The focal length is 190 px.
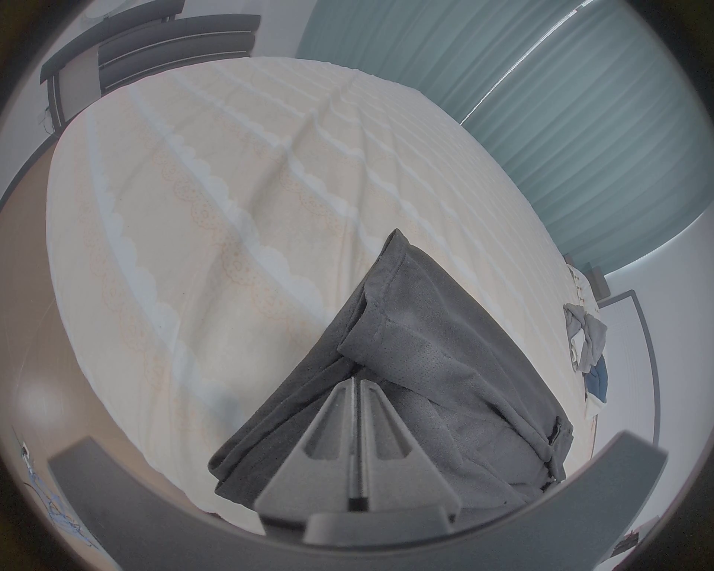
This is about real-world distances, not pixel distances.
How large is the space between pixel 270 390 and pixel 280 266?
0.073m

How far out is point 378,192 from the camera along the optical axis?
7.22 inches

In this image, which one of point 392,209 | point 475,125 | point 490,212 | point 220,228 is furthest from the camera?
point 475,125

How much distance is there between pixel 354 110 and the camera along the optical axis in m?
0.251

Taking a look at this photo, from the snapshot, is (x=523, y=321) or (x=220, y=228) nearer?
(x=220, y=228)

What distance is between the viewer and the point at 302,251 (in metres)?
0.127

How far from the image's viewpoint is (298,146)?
0.160 m

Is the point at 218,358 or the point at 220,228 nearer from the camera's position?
the point at 218,358

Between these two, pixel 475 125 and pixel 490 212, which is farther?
pixel 475 125

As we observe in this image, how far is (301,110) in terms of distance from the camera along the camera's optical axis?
18.9cm

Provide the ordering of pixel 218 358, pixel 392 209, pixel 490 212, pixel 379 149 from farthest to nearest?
pixel 490 212 > pixel 379 149 > pixel 392 209 > pixel 218 358

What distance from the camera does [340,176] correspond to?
16.8cm

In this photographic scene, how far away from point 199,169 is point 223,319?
0.402 ft

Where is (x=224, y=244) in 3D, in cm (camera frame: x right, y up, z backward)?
(-7.9, 2.5, -10.1)

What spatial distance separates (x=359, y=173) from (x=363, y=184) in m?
0.015

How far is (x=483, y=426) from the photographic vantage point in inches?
4.92

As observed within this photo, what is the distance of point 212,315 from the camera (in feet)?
0.288

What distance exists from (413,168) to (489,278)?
18.6 centimetres

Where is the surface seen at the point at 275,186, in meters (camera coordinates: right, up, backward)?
(-0.062, 0.077, -0.133)

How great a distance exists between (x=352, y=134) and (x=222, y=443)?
0.315m

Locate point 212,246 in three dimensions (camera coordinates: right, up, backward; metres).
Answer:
(-0.086, 0.024, -0.098)

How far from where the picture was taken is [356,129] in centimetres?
21.9

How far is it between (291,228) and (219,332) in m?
0.082
